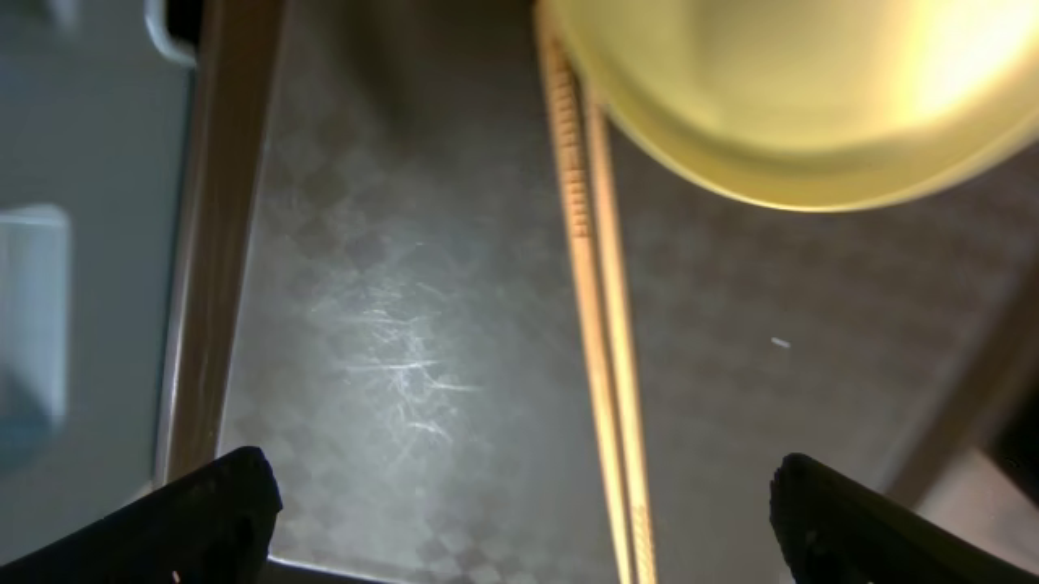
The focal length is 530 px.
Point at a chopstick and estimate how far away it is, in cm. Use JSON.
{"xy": [622, 469], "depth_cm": 21.9}
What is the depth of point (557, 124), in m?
0.169
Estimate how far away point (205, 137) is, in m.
0.157
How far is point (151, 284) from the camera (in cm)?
17.0
